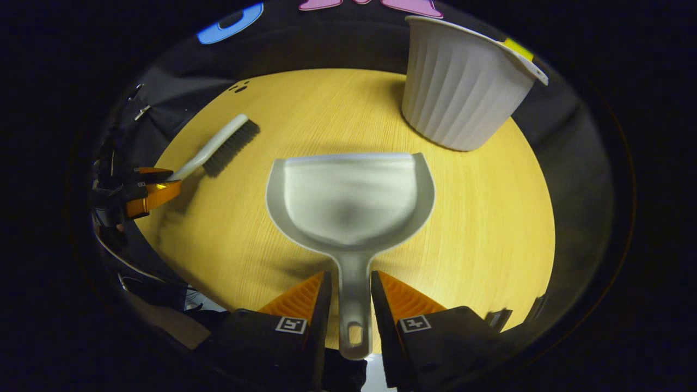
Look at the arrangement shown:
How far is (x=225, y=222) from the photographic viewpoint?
0.227 meters

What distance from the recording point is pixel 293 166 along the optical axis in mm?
220

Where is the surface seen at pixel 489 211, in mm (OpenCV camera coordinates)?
(233, 21, 219)

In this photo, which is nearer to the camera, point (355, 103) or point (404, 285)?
point (404, 285)

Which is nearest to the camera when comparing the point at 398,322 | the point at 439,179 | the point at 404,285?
the point at 398,322

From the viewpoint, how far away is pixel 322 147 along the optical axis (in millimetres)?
280

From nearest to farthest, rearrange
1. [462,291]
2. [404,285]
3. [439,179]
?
[404,285]
[462,291]
[439,179]

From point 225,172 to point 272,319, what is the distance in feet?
1.025

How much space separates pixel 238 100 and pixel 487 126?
0.674 metres

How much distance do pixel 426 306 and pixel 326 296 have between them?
7.0cm

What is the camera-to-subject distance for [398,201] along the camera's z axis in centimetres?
21.3

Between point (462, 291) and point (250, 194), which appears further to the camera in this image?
point (250, 194)

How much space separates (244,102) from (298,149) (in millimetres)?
364

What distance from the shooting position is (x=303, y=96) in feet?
1.191

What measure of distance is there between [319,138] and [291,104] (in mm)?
175

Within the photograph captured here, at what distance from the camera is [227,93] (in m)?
0.438

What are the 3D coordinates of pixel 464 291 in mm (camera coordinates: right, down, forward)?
(160, 143, 170)

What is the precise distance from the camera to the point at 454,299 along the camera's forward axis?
166 millimetres

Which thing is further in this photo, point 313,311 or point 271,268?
point 271,268

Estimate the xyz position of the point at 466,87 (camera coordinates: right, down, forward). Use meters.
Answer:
(0.140, -0.153, 0.128)

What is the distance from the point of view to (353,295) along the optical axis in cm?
13.4

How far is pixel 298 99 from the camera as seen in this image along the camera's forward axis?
0.359m

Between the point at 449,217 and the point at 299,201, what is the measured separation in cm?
20.9
